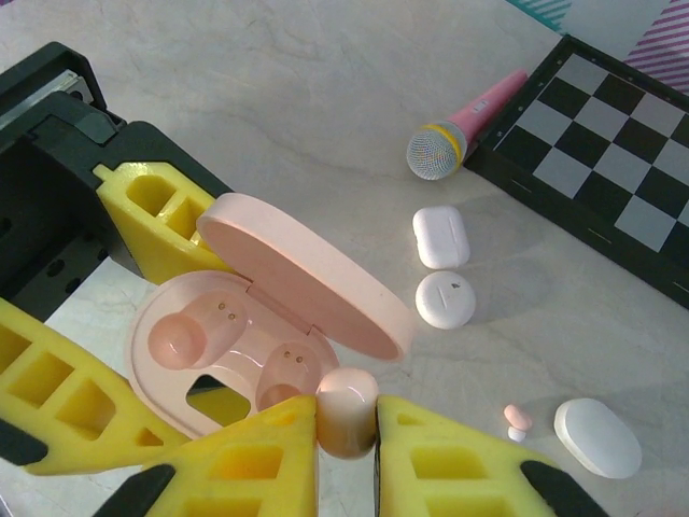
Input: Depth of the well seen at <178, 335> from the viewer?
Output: 0.106m.
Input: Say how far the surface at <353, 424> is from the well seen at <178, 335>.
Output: 0.050m.
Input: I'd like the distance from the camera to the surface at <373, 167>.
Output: 0.422m.
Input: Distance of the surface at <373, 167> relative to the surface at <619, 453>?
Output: 0.310m.
